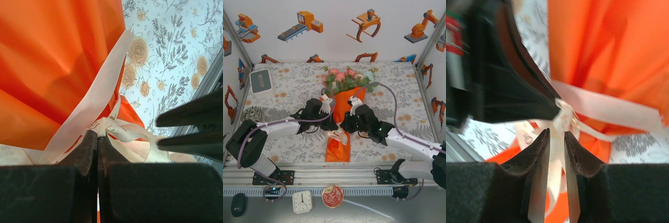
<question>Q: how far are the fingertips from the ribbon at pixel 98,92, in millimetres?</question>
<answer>33</answer>
